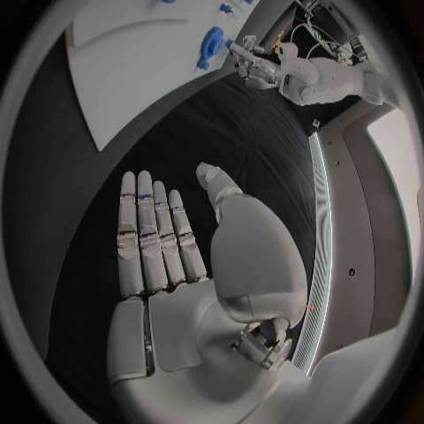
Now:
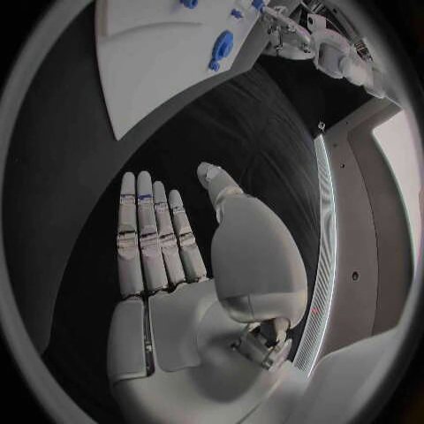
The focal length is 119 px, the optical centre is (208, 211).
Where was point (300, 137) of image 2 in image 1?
[295, 135]
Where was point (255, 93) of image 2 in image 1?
[249, 91]
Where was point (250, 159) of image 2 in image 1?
[244, 159]
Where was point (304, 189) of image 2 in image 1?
[299, 187]
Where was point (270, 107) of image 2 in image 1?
[264, 105]
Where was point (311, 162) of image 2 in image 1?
[306, 160]
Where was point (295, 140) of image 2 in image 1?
[290, 138]
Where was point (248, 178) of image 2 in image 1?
[243, 178]
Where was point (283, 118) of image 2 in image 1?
[278, 117]
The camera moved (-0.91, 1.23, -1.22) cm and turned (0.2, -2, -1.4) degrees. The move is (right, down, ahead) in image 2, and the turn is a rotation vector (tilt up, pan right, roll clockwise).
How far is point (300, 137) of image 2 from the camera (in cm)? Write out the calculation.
Same point in image 1: (295, 135)
Lens distortion: too large to triangulate
Depth by eye ≈ 144.2 cm
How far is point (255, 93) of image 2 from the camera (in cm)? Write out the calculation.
Same point in image 1: (249, 91)
Lens distortion: too large to triangulate
Depth by eye ≈ 112.6 cm
